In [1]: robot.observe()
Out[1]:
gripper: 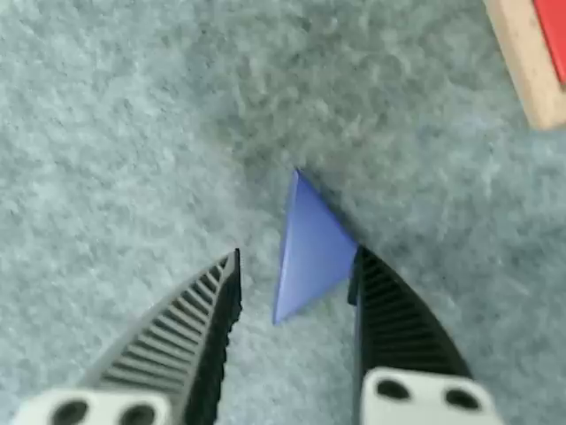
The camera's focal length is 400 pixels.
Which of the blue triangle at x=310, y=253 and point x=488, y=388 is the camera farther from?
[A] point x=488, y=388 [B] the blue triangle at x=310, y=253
A
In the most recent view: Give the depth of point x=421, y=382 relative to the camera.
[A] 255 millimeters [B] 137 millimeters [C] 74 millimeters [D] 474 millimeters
C
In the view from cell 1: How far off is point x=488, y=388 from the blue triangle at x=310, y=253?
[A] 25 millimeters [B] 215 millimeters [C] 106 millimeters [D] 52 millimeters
C
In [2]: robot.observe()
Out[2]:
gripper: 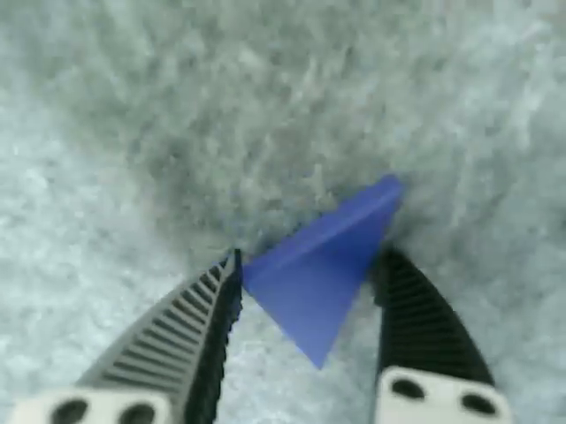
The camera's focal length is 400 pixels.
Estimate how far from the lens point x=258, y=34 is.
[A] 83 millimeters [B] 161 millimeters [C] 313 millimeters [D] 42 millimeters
A
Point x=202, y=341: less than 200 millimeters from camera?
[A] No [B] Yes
B
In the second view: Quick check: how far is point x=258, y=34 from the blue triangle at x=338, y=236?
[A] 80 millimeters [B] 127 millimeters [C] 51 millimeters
C
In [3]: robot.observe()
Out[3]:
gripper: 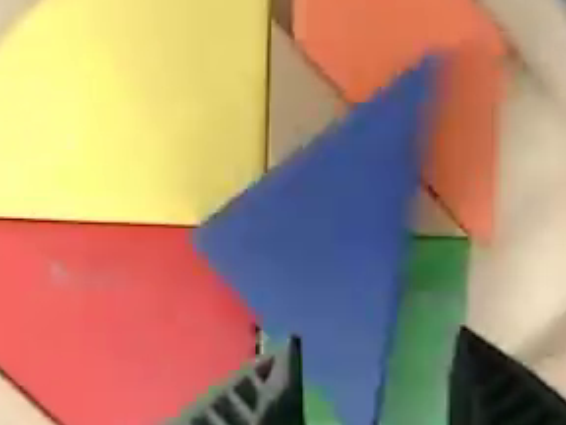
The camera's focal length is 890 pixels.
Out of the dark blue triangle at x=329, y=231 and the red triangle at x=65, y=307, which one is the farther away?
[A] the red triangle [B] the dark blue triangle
A
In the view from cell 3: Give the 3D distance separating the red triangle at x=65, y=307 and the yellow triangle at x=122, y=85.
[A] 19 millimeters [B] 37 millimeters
B
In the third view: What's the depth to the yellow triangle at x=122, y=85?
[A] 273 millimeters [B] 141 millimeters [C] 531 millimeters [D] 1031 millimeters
B
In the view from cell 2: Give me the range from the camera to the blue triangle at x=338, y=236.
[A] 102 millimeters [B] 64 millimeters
A
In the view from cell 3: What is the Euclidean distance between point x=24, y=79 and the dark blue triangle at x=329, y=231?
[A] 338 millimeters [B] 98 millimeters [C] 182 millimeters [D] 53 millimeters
D
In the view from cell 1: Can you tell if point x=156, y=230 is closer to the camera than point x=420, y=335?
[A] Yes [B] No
B
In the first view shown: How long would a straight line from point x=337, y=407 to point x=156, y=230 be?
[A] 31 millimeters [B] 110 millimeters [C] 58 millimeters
B
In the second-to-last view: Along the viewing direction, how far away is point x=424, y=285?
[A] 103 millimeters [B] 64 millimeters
A
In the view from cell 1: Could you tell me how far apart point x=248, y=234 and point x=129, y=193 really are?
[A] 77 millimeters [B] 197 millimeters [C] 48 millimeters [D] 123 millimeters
C
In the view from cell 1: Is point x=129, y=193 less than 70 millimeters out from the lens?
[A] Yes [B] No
B
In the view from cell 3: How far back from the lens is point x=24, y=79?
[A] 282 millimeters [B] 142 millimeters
B
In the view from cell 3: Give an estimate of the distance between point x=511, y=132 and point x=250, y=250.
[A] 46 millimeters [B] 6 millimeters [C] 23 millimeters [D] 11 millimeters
A
